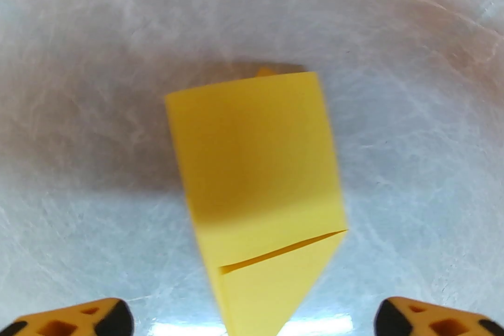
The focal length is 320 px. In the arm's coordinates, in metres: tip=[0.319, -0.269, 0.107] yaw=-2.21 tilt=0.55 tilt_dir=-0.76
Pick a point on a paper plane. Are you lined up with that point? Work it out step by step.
Paper plane: pixel (254, 188)
Where the gripper would land: (217, 250)
Error right in the image ~ 0.022 m
Error up in the image ~ 0.036 m
Image right, in the arm's axes = (cos(yaw), sin(yaw)) = (cos(-2.21), sin(-2.21)) = (-0.597, -0.803)
Image up, in the arm's axes = (-sin(yaw), cos(yaw)) = (0.803, -0.597)
Move = error right * image right + error up * image up = 0.022 * (-0.597, -0.803) + 0.036 * (0.803, -0.597) = (0.016, -0.039) m
Goal = tip + move = (0.319, -0.269) + (0.016, -0.039) = (0.335, -0.308) m
Length of the move = sqrt(0.016**2 + (-0.039)**2) = 0.042 m
Lined up (within 0.02 m)? 0.042 >= 0.02, so no
